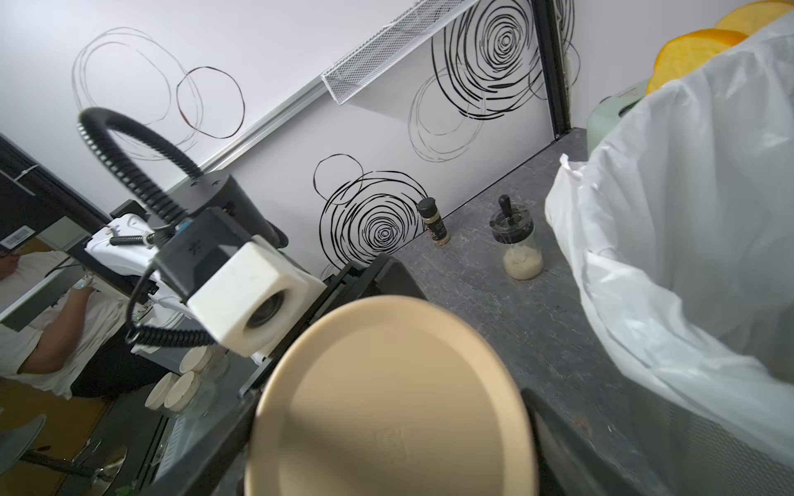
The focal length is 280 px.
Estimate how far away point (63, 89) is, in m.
0.481
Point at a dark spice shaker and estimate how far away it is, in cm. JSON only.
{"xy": [433, 220], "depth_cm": 60.9}
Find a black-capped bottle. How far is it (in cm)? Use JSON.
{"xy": [522, 253], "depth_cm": 45.3}
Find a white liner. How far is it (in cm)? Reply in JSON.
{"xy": [688, 214], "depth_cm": 20.7}
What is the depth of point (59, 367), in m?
1.175
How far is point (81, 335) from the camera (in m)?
1.253
